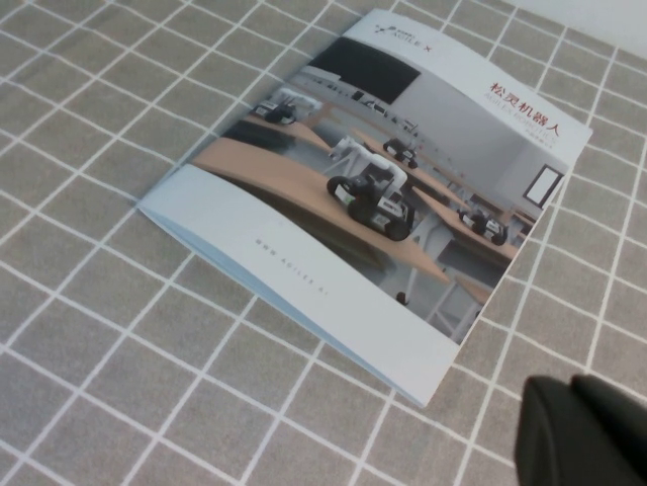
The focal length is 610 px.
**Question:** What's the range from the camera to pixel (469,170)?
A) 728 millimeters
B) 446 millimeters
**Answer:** B)

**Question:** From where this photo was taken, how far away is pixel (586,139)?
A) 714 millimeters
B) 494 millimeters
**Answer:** B)

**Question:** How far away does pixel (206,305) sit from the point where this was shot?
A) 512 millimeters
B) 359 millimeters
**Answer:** B)

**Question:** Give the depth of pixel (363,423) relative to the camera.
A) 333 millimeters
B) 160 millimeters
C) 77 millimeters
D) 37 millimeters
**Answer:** A)

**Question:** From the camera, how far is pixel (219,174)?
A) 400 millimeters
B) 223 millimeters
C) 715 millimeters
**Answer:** A)

